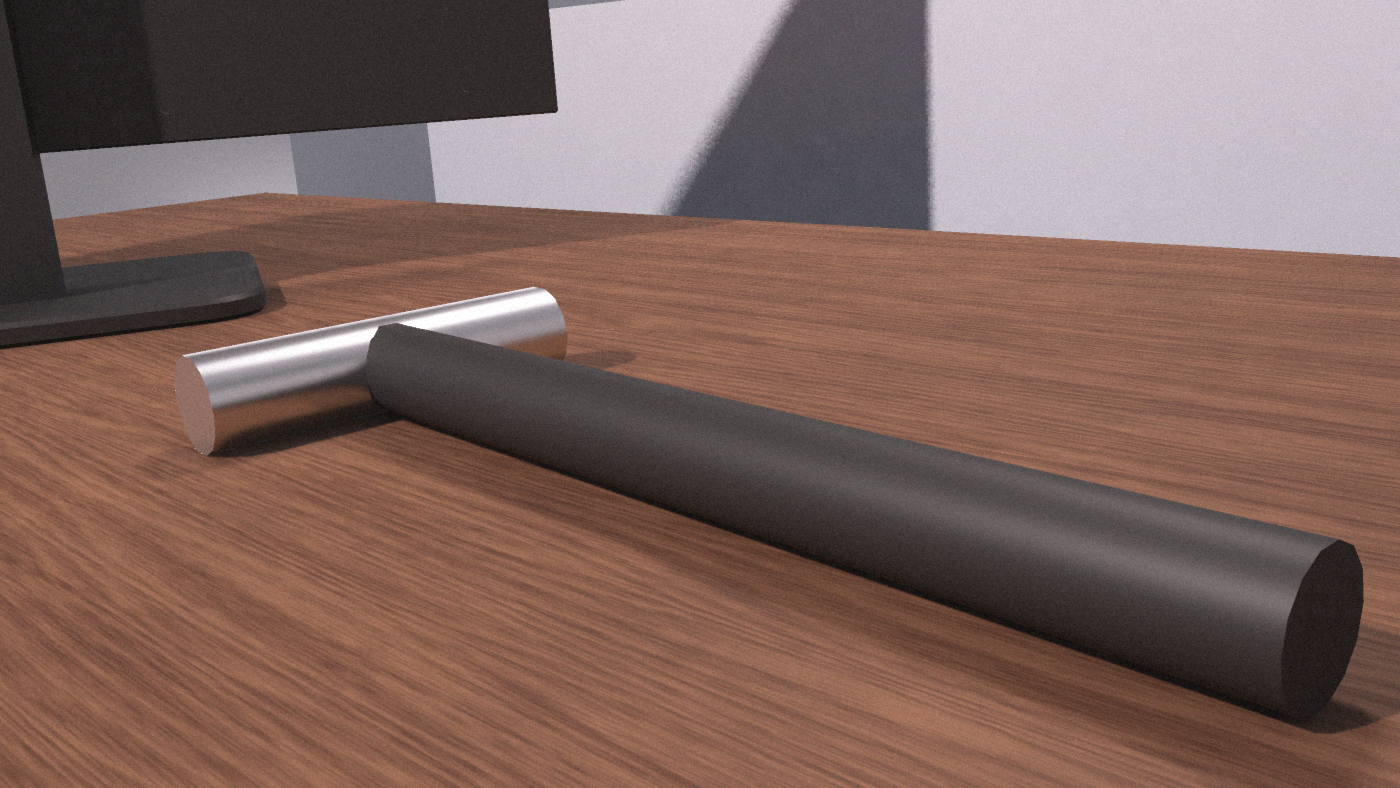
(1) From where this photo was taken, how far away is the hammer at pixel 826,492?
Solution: About 22.4 centimetres from the camera.
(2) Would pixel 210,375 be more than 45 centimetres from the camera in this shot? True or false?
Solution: false
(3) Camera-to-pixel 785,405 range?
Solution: Pixel 785,405 sits about 34.8 centimetres away.
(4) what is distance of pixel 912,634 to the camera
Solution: 20.9 centimetres, roughly.
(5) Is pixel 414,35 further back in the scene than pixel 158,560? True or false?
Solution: true
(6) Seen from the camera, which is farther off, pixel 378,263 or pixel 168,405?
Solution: Pixel 378,263, I'd say.
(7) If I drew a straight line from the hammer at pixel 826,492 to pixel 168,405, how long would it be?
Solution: Around 25.1 centimetres, point to point.
